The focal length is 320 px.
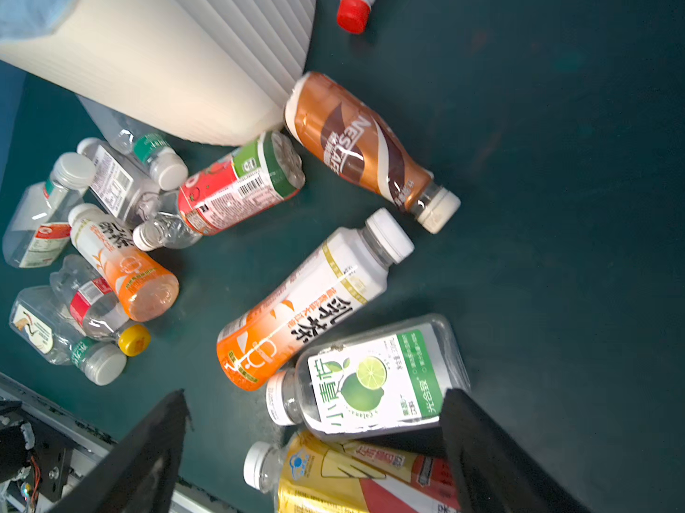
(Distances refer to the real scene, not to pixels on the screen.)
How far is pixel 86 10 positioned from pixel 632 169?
0.35 metres

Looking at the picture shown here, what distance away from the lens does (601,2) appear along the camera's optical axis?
247 mm

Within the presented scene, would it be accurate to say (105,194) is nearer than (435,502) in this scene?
No

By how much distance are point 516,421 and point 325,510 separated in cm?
14.5

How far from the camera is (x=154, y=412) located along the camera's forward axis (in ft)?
0.26

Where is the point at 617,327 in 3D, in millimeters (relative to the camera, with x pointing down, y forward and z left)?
(42, 236, -180)

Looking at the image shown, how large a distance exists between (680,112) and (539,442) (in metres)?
0.23

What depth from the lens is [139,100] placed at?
23.3 centimetres

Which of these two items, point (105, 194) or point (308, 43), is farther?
point (105, 194)

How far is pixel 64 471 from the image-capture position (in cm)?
40.0

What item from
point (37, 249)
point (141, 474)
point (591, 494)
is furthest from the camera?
point (37, 249)

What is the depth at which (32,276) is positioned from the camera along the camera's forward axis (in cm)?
47.8

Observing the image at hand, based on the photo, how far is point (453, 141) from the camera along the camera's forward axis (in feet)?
0.91

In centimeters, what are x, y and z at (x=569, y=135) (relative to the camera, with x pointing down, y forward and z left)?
(-8.6, 25.0, -16.8)

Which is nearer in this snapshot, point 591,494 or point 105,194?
point 591,494

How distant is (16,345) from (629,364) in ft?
2.51

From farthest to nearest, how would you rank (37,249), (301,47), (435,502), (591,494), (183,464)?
(37,249) > (183,464) > (301,47) > (591,494) > (435,502)

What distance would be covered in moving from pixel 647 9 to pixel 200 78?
32.8 centimetres

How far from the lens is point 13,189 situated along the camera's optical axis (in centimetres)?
52.5

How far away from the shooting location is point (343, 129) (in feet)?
0.81

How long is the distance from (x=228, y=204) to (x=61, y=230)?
0.30m

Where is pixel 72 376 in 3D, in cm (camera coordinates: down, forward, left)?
(15.9, 42.4, 38.5)

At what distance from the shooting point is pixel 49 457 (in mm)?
404
